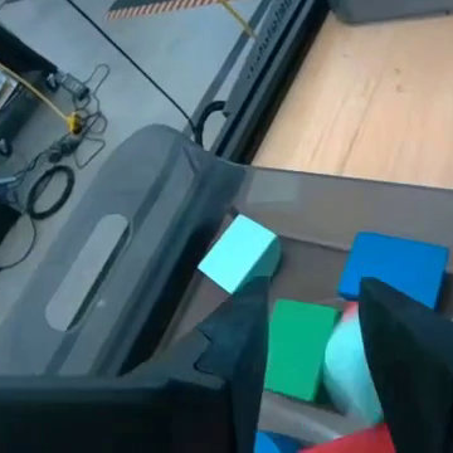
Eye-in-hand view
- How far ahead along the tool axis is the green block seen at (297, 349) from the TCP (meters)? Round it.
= 0.04
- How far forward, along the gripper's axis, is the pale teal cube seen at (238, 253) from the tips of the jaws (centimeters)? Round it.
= 9
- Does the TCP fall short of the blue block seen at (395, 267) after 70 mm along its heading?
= nope
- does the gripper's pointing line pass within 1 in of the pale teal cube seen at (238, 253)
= nope
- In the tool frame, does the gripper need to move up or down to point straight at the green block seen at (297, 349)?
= down
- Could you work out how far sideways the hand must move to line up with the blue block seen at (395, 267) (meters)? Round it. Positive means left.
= -0.04
